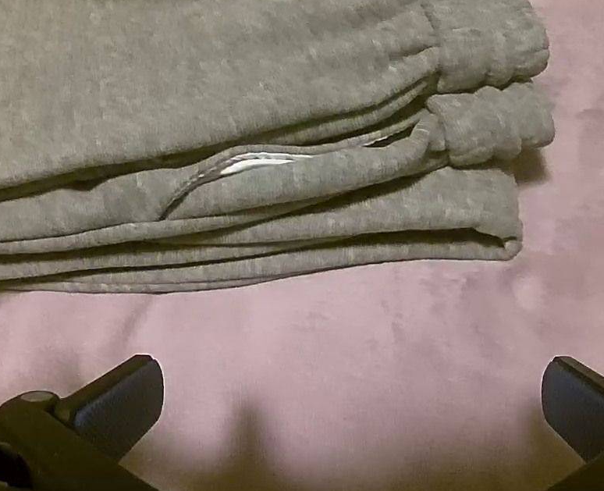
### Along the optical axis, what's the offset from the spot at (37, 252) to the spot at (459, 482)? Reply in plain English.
-41 mm.

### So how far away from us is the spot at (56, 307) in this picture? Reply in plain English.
The depth is 248 mm.

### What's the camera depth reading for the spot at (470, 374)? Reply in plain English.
Estimated at 218 mm.

